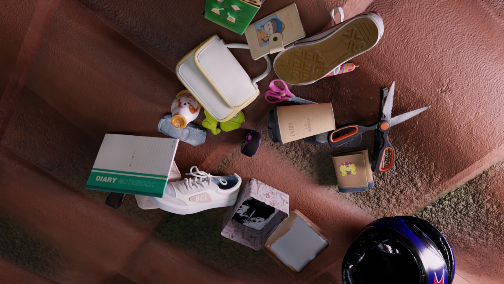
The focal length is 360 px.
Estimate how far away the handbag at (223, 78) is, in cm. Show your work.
Opposite edges: (206, 110), (267, 55)
True span parallel to the image plane ≈ 17.6 cm
Apparent span = √((267 − 206)² + (110 − 55)²) = 82 px
Distance from the camera = focal length × true span ÷ apparent span = 360 × 17.6 ÷ 82 = 77.3 cm
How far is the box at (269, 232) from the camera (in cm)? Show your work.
Opposite edges: (238, 195), (328, 246)
True span parallel to the image plane ≈ 28.2 cm
Apparent span = √((328 − 238)² + (246 − 195)²) = 103 px
Distance from the camera = focal length × true span ÷ apparent span = 360 × 28.2 ÷ 103 = 98.6 cm
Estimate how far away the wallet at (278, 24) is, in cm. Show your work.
Opposite edges: (247, 45), (300, 19)
True span parallel to the image plane ≈ 11.6 cm
Apparent span = √((300 − 247)² + (45 − 19)²) = 59 px
Distance from the camera = focal length × true span ÷ apparent span = 360 × 11.6 ÷ 59 = 70.8 cm
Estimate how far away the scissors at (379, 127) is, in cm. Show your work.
Opposite edges: (327, 140), (429, 106)
True span parallel to the image plane ≈ 24.1 cm
Apparent span = √((429 − 327)² + (140 − 106)²) = 108 px
Distance from the camera = focal length × true span ÷ apparent span = 360 × 24.1 ÷ 108 = 80.3 cm
